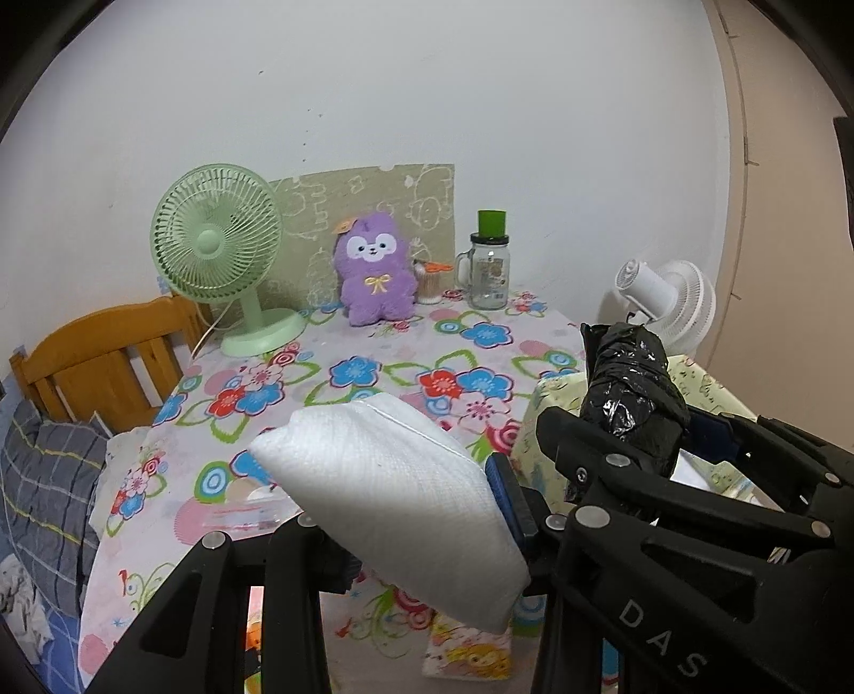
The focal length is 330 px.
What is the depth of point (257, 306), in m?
0.532
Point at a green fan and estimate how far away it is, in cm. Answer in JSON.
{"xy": [218, 220], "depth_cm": 34.6}
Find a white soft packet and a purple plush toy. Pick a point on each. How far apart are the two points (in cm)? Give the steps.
White soft packet: at (389, 485), depth ≈ 7.5 cm
Purple plush toy: at (372, 259), depth ≈ 55.2 cm
Gap in the image plane ≈ 24.7 cm
Depth gap = 55.2 − 7.5 = 47.7 cm
Distance = √(gap in the image plane² + depth gap²) = √(24.7² + 47.7²) = 53.7 cm
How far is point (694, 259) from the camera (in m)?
0.834
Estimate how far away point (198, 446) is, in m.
0.320
